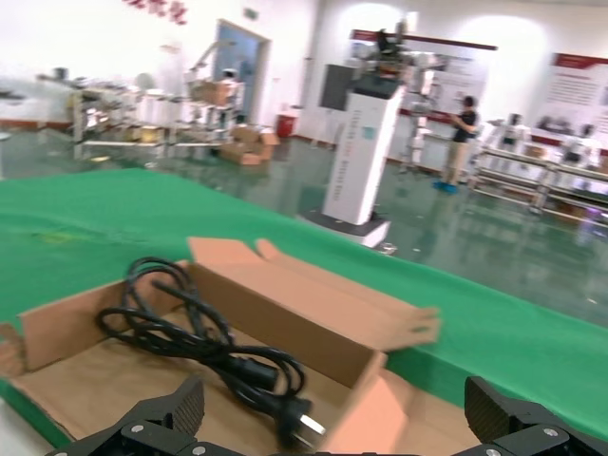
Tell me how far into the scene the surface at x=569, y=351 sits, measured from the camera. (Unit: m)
approx. 0.50 m
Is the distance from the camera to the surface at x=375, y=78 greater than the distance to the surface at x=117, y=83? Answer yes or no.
no
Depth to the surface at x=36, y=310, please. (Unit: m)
approx. 0.29 m
